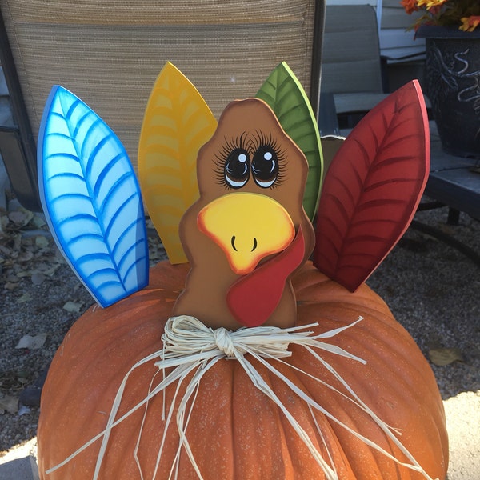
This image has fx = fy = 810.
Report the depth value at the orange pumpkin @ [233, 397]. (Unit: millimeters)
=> approx. 782mm
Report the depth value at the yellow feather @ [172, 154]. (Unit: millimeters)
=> approx. 880mm
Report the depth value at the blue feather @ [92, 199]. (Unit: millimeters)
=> approx. 839mm
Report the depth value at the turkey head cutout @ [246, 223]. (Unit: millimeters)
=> approx. 776mm
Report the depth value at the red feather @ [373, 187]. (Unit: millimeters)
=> approx. 837mm
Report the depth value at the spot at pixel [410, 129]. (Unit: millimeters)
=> approx. 803mm
